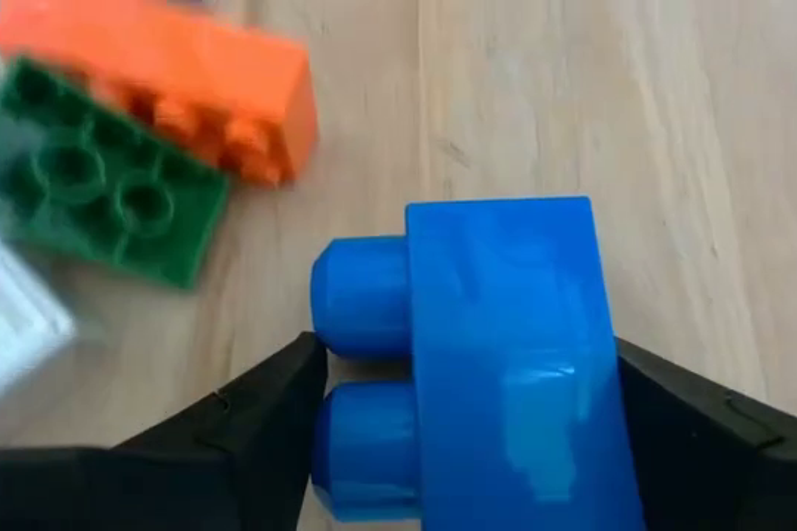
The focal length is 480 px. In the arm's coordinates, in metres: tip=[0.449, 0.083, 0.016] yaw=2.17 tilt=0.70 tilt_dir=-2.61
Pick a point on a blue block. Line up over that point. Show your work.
Blue block: at (505, 354)
Spot straight below the gripper: (451, 348)
Error right in the picture ≈ 0.007 m
Error up in the picture ≈ -0.005 m
Picture right, in the arm's axes = (cos(yaw), sin(yaw)) = (cos(2.17), sin(2.17)) = (-0.564, 0.826)
Picture up, in the arm's axes = (-sin(yaw), cos(yaw)) = (-0.826, -0.564)
Move = error right × picture right + error up × picture up = 0.007 × (-0.564, 0.826) + (-0.005) × (-0.826, -0.564) = (0.000, 0.009) m
Target = tip + move = (0.449, 0.083) + (0.000, 0.009) = (0.449, 0.092) m
Distance to move = √(0.000² + 0.009²) = 0.009 m
Lined up before the move (within 0.02 m)? 0.009 < 0.02, so yes
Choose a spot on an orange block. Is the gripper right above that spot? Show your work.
Orange block: at (152, 74)
Spot straight below the gripper: (451, 348)
Error right in the picture ≈ -0.064 m
Error up in the picture ≈ 0.050 m
Picture right, in the arm's axes = (cos(yaw), sin(yaw)) = (cos(2.17), sin(2.17)) = (-0.564, 0.826)
Picture up, in the arm's axes = (-sin(yaw), cos(yaw)) = (-0.826, -0.564)
Move = error right × picture right + error up × picture up = -0.064 × (-0.564, 0.826) + 0.050 × (-0.826, -0.564) = (-0.005, -0.081) m
Target = tip + move = (0.449, 0.083) + (-0.005, -0.081) = (0.444, 0.002) m
Distance to move = √((-0.005)² + (-0.081)²) = 0.081 m
Lined up (within 0.02 m)? 0.081 ≥ 0.02, so no
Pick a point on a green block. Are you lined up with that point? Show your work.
Green block: at (78, 176)
Spot straight below the gripper: (451, 348)
Error right in the picture ≈ -0.078 m
Error up in the picture ≈ 0.030 m
Picture right, in the arm's axes = (cos(yaw), sin(yaw)) = (cos(2.17), sin(2.17)) = (-0.564, 0.826)
Picture up, in the arm's axes = (-sin(yaw), cos(yaw)) = (-0.826, -0.564)
Move = error right × picture right + error up × picture up = -0.078 × (-0.564, 0.826) + 0.030 × (-0.826, -0.564) = (0.019, -0.081) m
Target = tip + move = (0.449, 0.083) + (0.019, -0.081) = (0.468, 0.002) m
Distance to move = √(0.019² + (-0.081)²) = 0.083 m
Lined up (within 0.02 m)? 0.083 ≥ 0.02, so no
